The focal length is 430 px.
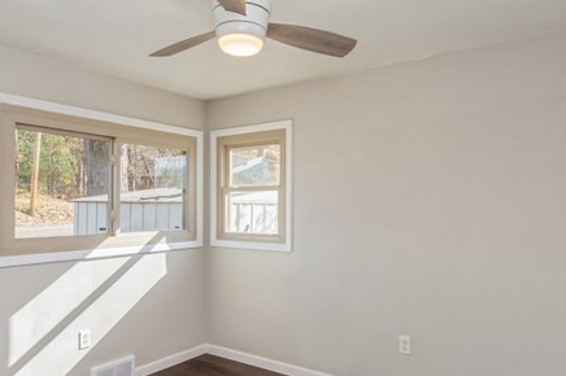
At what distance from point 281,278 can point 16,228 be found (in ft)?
6.76

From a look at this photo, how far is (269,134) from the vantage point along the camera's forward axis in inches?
156

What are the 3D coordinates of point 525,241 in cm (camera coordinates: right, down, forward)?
(151, 34, 268)

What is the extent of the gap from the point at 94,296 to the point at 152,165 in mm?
1243

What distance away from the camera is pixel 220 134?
4293 mm

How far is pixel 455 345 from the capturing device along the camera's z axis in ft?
9.54

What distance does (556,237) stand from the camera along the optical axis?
8.48 feet

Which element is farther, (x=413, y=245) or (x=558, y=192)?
(x=413, y=245)

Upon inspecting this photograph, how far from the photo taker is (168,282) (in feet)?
13.0

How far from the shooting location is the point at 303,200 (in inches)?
146

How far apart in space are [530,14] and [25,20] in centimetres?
282

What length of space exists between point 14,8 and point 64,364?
2386 mm

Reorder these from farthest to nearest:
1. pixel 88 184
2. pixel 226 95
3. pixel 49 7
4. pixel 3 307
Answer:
pixel 226 95, pixel 88 184, pixel 3 307, pixel 49 7

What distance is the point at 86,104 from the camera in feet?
11.1

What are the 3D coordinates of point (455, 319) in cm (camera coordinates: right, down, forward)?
(117, 90, 292)

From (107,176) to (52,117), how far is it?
637mm

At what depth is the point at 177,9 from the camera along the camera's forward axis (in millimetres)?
2375

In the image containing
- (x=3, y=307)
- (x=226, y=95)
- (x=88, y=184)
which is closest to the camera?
(x=3, y=307)

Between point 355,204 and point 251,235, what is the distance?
1160mm

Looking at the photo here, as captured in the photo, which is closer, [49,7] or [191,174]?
[49,7]

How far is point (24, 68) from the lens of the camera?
300cm

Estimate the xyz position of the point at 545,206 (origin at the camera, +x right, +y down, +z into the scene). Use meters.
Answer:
(1.59, 0.12, 2.62)

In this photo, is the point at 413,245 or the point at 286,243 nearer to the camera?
the point at 413,245
